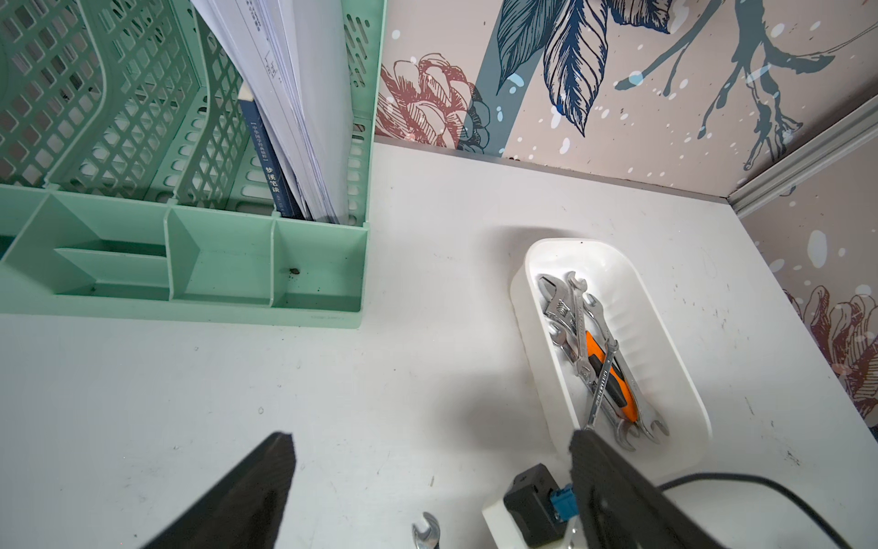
Q: How far must the end effector move forward until its tips are level with the organiser at (x=144, y=229)? No need to be exact. Say it as you would aloud.
A: Twenty centimetres.
Q: The blue book at (x=285, y=201) — how far ahead of the fingertips along the approach axis? No need to be exact. Say it as you would aloud.
A: Twenty-one centimetres.
Q: What's the sideways correction so the jaws line up with the organiser at (x=144, y=229)? No need to be exact. Say it as you would aloud.
A: Left: twenty-six centimetres.
Q: Gripper needs to go left or right to reach the blue book at (x=285, y=201)?
A: Left.
